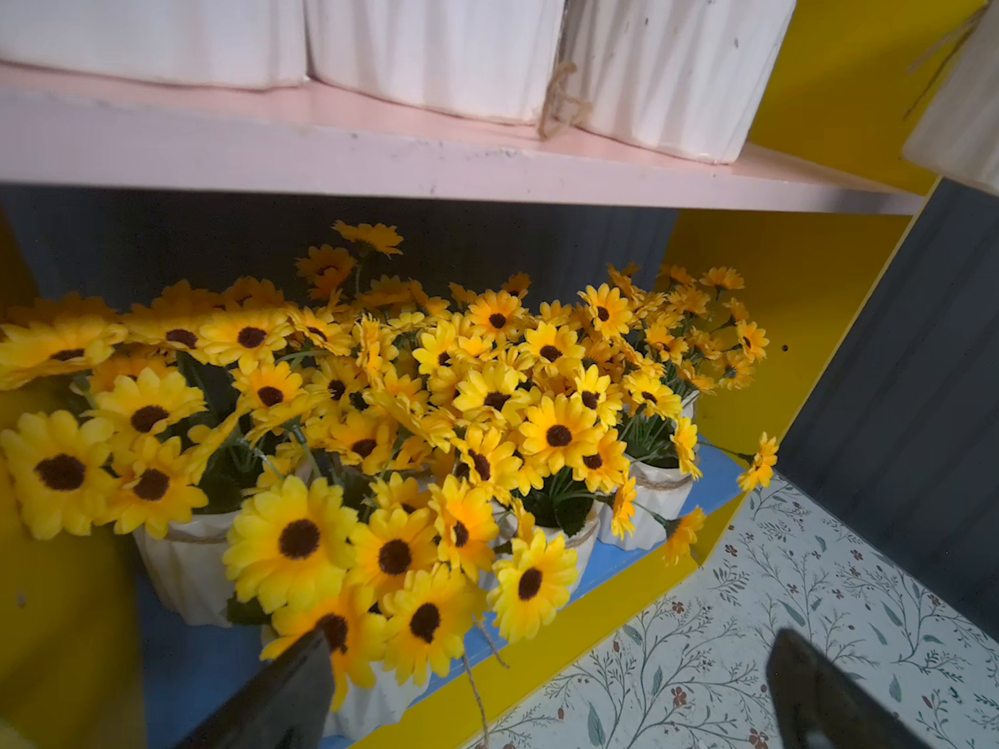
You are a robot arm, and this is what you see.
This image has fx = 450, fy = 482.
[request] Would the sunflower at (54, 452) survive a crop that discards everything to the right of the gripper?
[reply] yes
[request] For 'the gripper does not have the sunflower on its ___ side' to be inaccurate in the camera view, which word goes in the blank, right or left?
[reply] left
